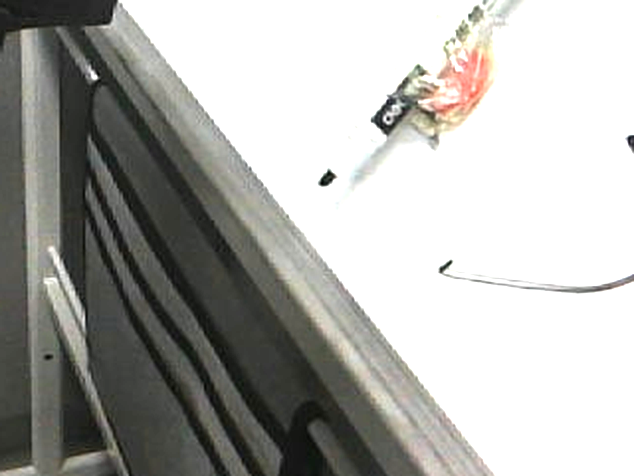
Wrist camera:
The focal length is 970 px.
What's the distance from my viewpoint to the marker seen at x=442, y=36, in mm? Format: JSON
{"answer_mm": 369}
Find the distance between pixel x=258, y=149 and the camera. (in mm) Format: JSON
{"answer_mm": 445}
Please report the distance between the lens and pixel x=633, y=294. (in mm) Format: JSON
{"answer_mm": 296}
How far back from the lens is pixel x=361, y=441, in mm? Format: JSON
{"answer_mm": 356}
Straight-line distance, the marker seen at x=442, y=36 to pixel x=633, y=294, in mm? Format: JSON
{"answer_mm": 128}
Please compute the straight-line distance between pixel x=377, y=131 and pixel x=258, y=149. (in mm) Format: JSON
{"answer_mm": 85}
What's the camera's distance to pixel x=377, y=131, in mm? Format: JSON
{"answer_mm": 375}
